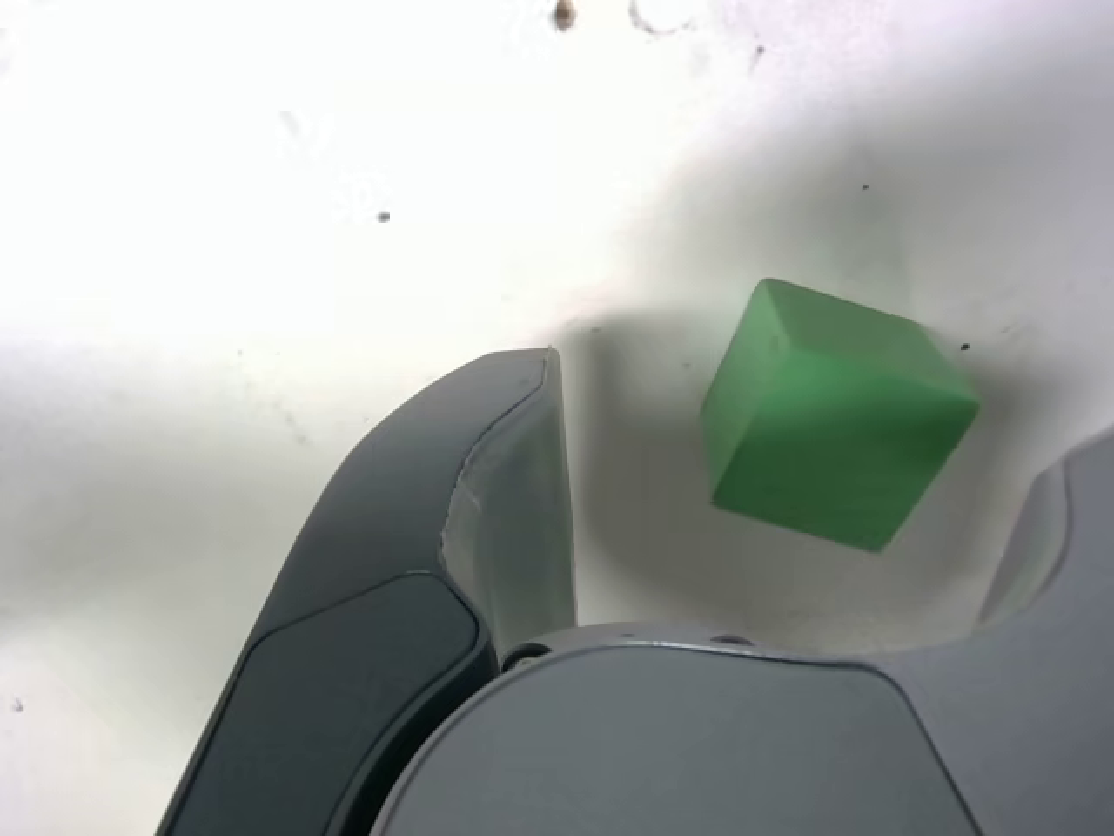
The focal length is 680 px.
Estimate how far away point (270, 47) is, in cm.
14.7
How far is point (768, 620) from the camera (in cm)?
21.4
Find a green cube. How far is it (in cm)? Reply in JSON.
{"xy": [836, 413], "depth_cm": 13.0}
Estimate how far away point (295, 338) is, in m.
0.184
